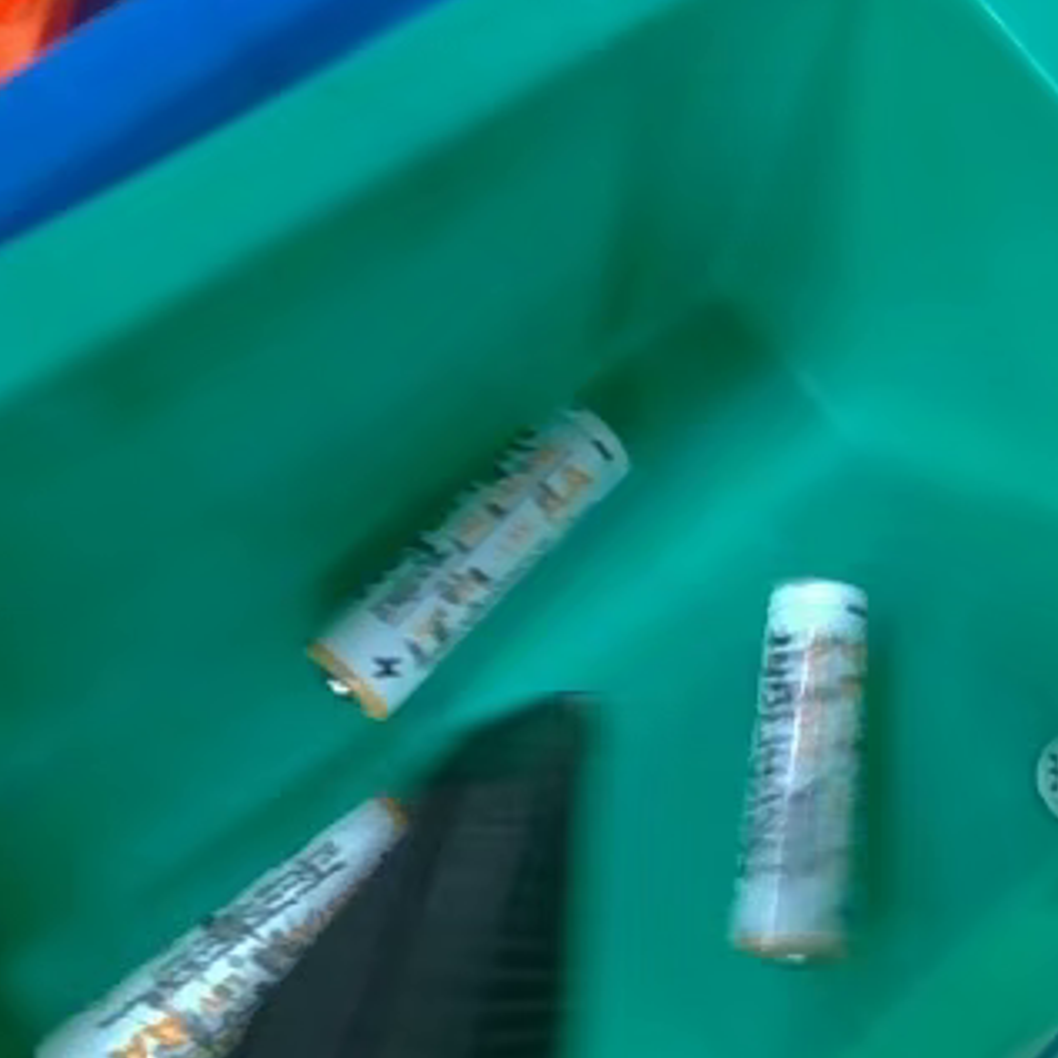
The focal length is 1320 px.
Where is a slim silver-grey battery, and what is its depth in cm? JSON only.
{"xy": [809, 729], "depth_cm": 18.2}
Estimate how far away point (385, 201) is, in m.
0.112
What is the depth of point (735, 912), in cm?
18.5
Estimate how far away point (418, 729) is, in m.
0.186
